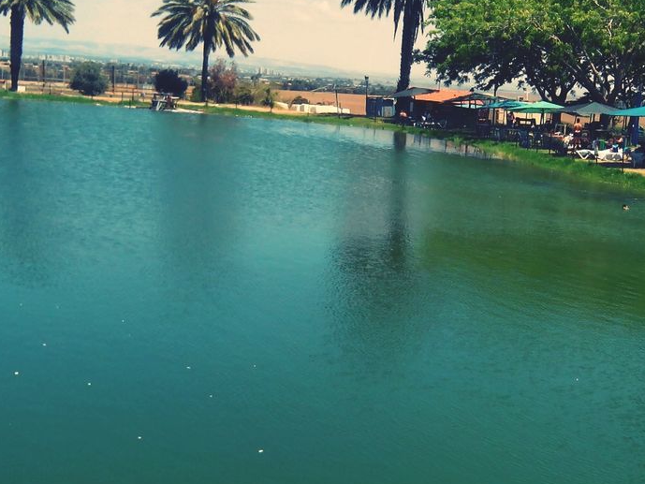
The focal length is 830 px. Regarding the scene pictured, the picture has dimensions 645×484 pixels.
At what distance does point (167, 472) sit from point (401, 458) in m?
2.05

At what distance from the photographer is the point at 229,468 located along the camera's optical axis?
23.9 feet

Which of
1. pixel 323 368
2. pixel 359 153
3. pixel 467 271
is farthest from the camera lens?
pixel 359 153

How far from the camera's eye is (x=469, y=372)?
9847mm

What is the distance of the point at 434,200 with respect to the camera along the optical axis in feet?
78.7

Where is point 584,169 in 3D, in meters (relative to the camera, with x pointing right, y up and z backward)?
(11.02, 3.03, -33.94)

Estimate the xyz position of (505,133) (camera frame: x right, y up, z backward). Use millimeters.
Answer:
(10870, 6468, -48490)

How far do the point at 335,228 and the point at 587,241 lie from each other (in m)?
5.85

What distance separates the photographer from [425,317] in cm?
1206

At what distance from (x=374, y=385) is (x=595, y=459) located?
2.62 meters

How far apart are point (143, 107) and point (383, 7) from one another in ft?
61.7

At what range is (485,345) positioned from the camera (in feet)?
35.7

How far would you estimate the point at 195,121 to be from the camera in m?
52.2

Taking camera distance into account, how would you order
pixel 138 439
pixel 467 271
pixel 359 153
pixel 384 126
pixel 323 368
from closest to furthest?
pixel 138 439, pixel 323 368, pixel 467 271, pixel 359 153, pixel 384 126

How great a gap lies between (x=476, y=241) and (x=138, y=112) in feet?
137

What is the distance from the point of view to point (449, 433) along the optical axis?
812cm

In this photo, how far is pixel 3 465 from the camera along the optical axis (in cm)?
729

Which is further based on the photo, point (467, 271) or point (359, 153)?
point (359, 153)

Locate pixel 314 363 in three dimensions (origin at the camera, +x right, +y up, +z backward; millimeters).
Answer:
(-84, -1436, -9917)

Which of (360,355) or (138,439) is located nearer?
(138,439)

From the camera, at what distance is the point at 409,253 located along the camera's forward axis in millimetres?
16523

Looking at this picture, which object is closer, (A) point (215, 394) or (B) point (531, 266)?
(A) point (215, 394)

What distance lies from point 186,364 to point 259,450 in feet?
7.68
